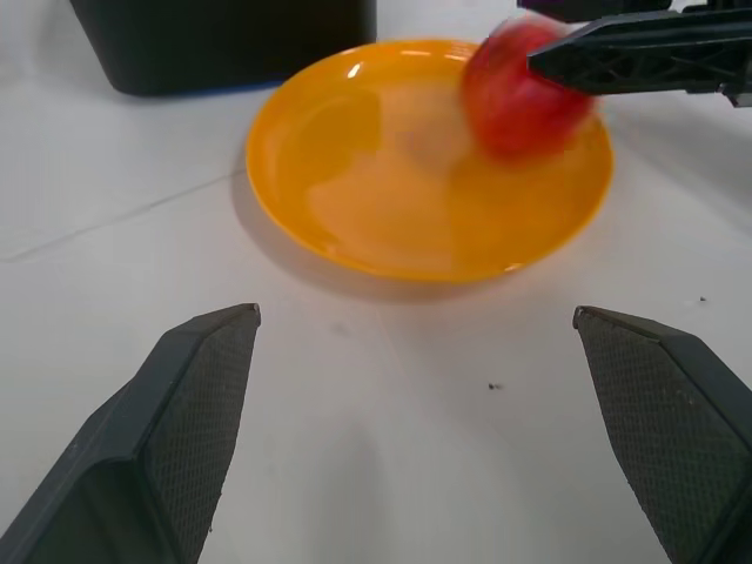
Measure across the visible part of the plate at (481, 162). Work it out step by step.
Real size ≈ 19.2 cm
Edge pixels: (247, 162), (613, 162)
Size in the image = 613 - 247 = 366 px
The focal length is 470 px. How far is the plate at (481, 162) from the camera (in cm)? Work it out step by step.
Depth = focal length × real size / size in the image = 470 × 19.2 / 366 = 24.7 cm
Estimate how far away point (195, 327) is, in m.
0.08
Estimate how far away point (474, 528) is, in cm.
15.6
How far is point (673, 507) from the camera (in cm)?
6.9
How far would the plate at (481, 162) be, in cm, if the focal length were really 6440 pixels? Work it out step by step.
Depth = focal length × real size / size in the image = 6440 × 19.2 / 366 = 337.8 cm
